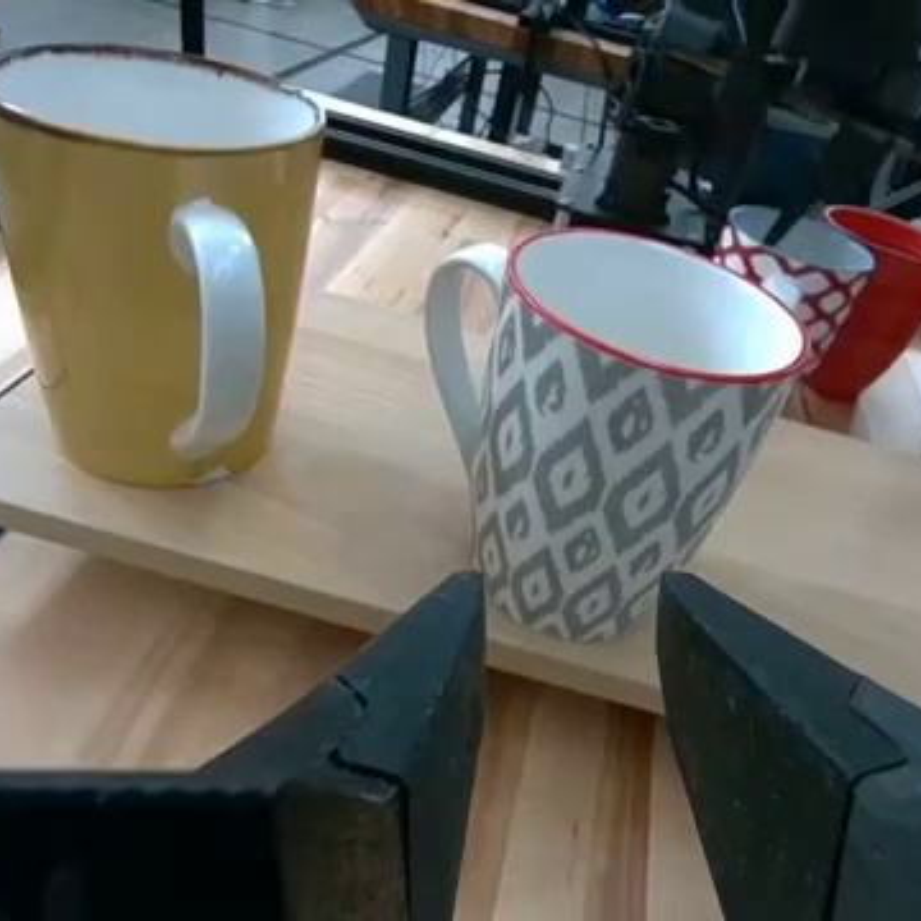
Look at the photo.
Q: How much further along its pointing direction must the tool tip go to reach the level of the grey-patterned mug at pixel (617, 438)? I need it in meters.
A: Roughly 0.099 meters
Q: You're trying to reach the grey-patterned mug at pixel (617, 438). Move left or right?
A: Right
